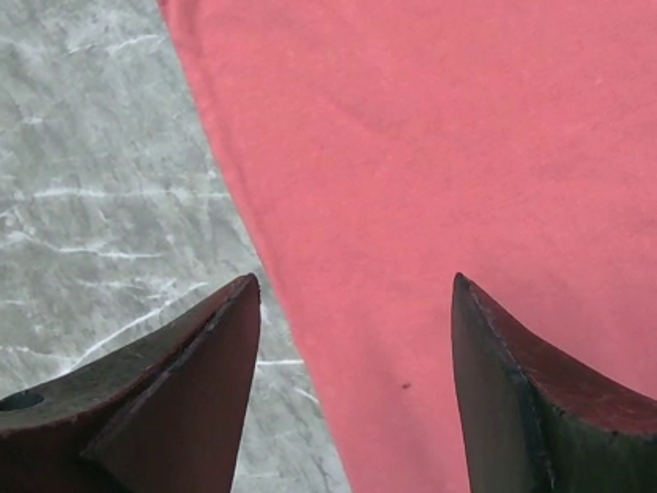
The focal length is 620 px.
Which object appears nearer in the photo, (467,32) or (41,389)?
(41,389)

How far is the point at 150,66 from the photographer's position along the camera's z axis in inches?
11.47

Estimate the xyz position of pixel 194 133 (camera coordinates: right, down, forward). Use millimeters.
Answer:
(-61, -52, 289)

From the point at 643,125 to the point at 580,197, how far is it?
37 mm

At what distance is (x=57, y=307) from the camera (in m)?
0.322

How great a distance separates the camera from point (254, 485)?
0.301 m

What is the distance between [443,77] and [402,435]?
156 mm

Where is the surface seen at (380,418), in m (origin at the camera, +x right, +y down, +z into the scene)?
(0.023, 0.076, 0.278)

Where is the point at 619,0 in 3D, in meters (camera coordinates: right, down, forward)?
(0.113, -0.095, 0.227)

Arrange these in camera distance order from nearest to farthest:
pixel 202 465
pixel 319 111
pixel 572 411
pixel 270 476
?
pixel 572 411 < pixel 202 465 < pixel 319 111 < pixel 270 476

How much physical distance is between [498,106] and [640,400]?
187 millimetres

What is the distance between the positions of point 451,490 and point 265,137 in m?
0.175

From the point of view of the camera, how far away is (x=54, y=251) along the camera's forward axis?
31.8 cm

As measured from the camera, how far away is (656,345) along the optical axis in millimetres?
239

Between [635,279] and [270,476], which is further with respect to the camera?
[270,476]

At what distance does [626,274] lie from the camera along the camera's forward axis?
0.239 meters

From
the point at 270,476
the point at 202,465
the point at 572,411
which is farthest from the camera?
the point at 270,476

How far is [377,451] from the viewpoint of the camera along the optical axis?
0.281 metres

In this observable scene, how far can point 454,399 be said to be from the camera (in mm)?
267

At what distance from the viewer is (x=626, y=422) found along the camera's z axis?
0.213 ft

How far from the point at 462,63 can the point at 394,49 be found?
0.029 m

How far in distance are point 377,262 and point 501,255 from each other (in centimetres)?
5.3

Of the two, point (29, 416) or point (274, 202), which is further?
point (274, 202)
